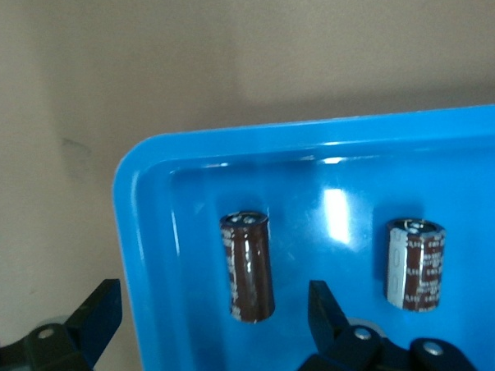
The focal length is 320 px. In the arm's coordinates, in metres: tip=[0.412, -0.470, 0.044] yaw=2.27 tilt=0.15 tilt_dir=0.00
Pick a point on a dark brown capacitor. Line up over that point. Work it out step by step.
Dark brown capacitor: pixel (248, 265)
Where the gripper would land: (226, 256)
Error right in the image ≈ 0.016 m
Error up in the image ≈ 0.009 m, after correcting for the viewing angle (in raw pixels, the point is below the landing spot)
Image right, in the arm's axes = (cos(yaw), sin(yaw)) = (cos(2.27), sin(2.27)) = (-0.644, 0.765)
Image up, in the arm's axes = (-sin(yaw), cos(yaw)) = (-0.765, -0.644)
Move = error right · image right + error up · image up = 0.016 · (-0.644, 0.765) + 0.009 · (-0.765, -0.644) = (-0.017, 0.006) m
Goal = tip + move = (0.412, -0.470) + (-0.017, 0.006) = (0.395, -0.464) m
Length of the move = √((-0.017)² + 0.006²) = 0.018 m
Already lined up (within 0.02 m)? 0.018 < 0.02, so yes
